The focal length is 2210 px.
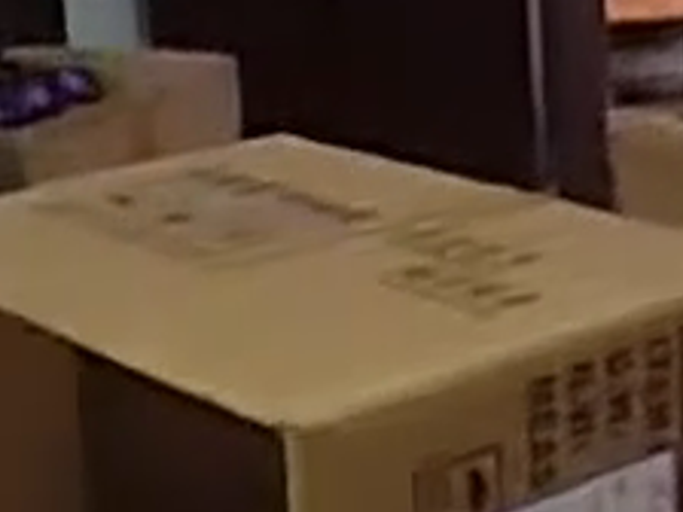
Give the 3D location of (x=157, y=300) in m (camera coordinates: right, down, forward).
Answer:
(-0.080, 0.019, 0.964)

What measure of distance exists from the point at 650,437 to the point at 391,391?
136 mm

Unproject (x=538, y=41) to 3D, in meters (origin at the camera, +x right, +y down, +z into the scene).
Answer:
(0.260, -0.284, 2.928)

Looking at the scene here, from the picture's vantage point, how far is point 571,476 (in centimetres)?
89.7

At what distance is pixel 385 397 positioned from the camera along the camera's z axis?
83.7cm

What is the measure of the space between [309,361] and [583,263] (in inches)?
5.24

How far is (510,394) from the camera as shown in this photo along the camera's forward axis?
870mm

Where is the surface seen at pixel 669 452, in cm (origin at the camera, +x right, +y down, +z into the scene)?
(13.8, 8.3, 92.9)

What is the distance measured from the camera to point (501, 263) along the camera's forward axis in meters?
0.943

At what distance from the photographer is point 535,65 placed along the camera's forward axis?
2959mm

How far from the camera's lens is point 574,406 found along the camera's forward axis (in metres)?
0.890

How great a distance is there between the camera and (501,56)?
9.693 ft

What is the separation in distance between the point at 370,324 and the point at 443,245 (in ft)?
0.282

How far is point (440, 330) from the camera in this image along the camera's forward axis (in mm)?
884

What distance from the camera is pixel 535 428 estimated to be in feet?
2.892
